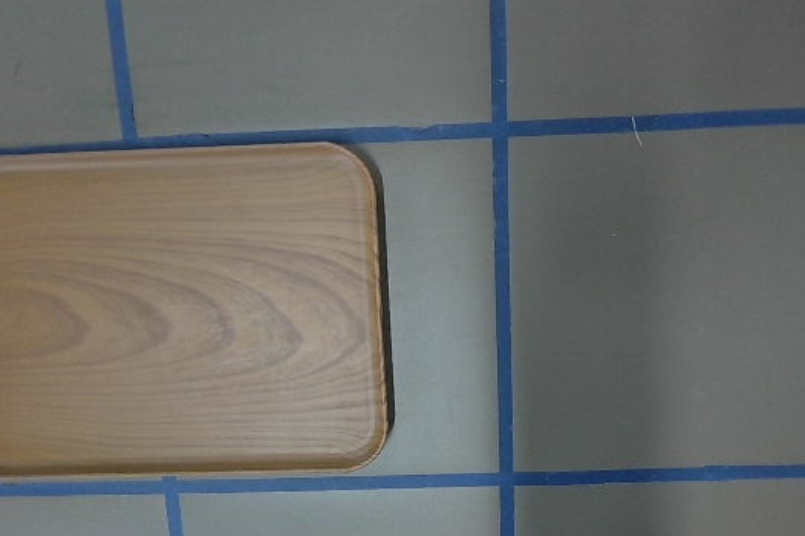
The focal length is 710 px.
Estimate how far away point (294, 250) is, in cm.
47.5
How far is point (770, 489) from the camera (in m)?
0.499
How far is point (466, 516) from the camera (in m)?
0.510
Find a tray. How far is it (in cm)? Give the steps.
Position in the image: (167, 308)
Opposite edges: (166, 150), (172, 470)
Size in the image = sqrt((172 - 166)^2 + (470 - 150)^2) = 320 px
Actual size ≈ 22.4 cm
Distance from the camera = focal length * actual size / size in the image = 710 * 22.4 / 320 = 49.7 cm
